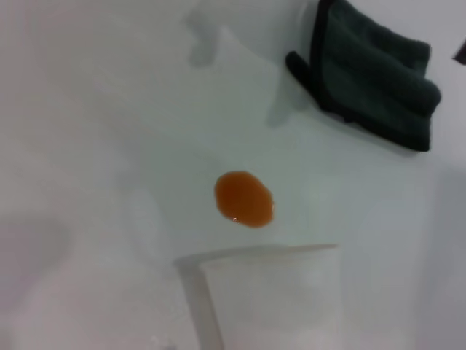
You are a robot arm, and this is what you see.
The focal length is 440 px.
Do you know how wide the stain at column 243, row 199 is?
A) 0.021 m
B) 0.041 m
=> B
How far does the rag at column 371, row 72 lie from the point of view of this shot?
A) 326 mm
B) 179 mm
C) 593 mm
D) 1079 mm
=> A
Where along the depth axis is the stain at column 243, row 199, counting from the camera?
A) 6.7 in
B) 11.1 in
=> B
